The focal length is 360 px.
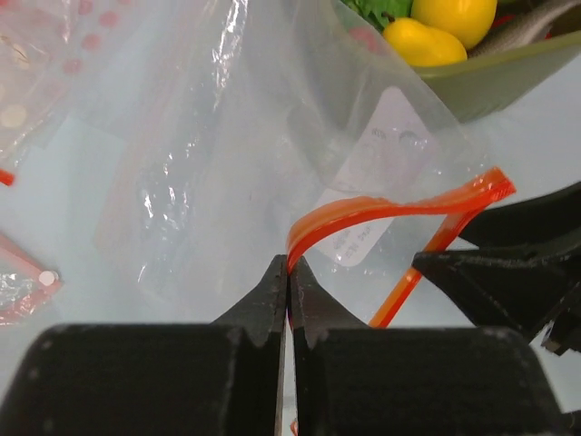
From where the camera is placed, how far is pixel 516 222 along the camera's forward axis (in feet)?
0.787

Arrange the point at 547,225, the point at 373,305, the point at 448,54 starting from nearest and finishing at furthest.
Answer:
the point at 547,225 < the point at 448,54 < the point at 373,305

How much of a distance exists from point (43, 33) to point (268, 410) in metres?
0.549

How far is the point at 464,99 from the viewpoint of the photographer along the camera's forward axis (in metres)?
0.322

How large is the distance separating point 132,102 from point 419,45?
331 millimetres

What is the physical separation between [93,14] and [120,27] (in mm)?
39

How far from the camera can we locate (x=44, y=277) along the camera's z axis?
0.375 meters

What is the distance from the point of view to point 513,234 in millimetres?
244

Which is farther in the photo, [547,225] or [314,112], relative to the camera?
[314,112]

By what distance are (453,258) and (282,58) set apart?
0.318 meters

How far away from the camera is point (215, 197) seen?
40.4cm

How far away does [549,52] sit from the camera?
0.272m

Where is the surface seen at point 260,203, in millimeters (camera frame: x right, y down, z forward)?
(-36, -9, 402)

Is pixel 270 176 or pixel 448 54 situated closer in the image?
pixel 448 54

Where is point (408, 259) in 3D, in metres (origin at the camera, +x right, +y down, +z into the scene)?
(0.126, 0.052, 0.383)

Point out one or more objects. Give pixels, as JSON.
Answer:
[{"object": "clear zip-top bag", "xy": [227, 136]}, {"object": "red-orange zipper", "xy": [390, 204]}]

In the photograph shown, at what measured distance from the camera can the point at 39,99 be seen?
0.428 metres

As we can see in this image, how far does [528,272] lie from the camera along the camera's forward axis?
175 millimetres
